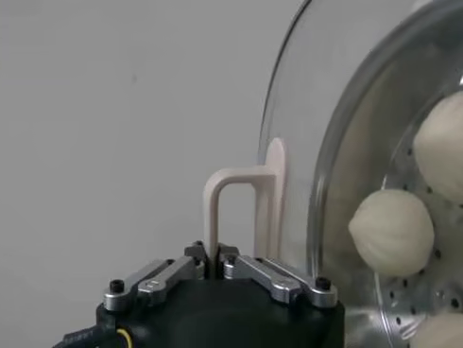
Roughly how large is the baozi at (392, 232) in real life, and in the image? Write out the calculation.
Actual size ≈ 7.7 cm
Edge pixels: (376, 191), (409, 274)
Size in the image = √((409 - 376)² + (274 - 191)²) = 89 px
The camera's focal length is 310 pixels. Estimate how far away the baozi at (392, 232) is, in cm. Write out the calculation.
Depth = focal length · actual size / size in the image = 310 · 7.7 / 89 = 26.8 cm
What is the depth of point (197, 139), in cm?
52.2
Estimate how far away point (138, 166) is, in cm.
52.9
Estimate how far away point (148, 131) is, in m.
0.522
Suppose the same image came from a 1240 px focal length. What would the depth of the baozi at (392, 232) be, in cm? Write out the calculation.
Depth = focal length · actual size / size in the image = 1240 · 7.7 / 89 = 107.3 cm
